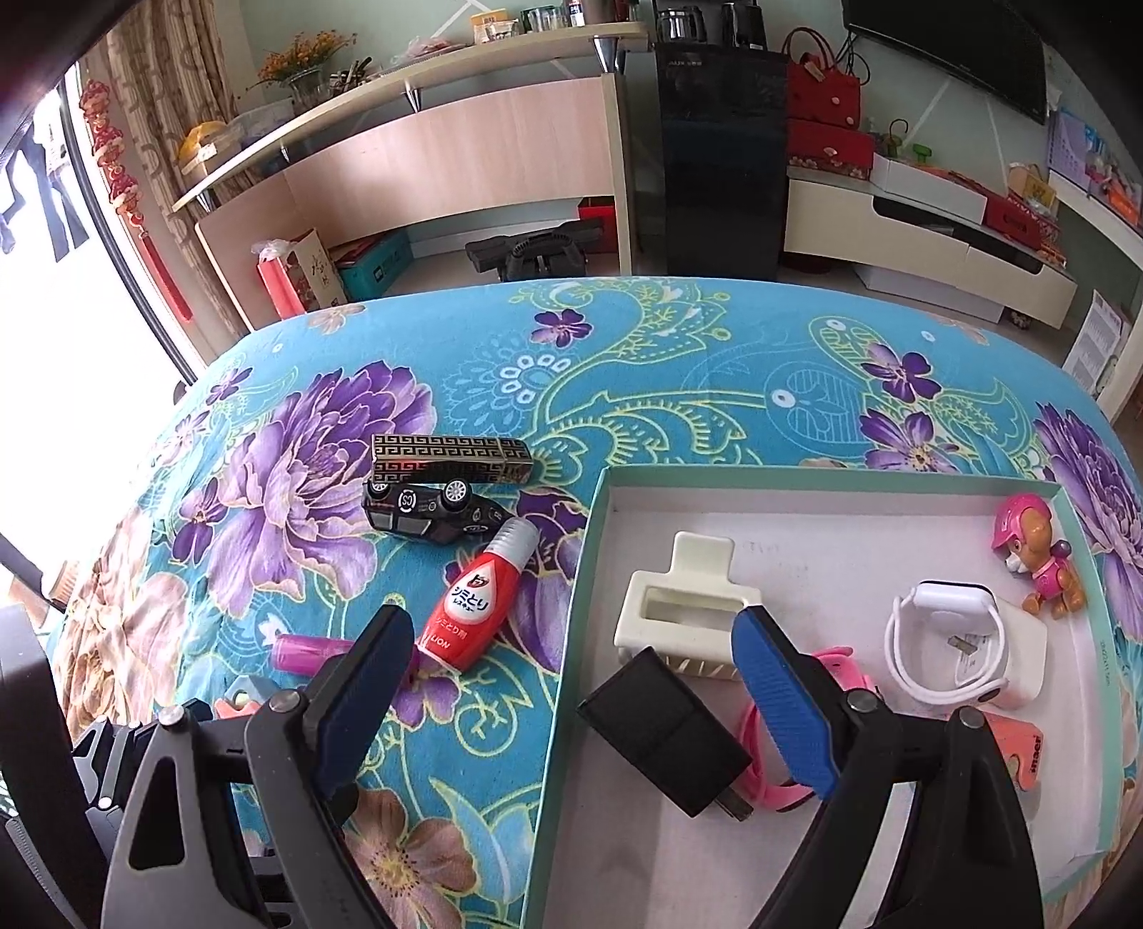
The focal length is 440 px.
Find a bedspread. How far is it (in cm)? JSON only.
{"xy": [243, 540], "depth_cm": 22.9}
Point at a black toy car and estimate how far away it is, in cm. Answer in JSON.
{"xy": [414, 511], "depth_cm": 19.3}
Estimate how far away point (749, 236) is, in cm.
96.7
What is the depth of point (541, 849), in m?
0.105
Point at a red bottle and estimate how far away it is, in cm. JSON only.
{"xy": [470, 611], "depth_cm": 17.0}
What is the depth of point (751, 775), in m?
0.115
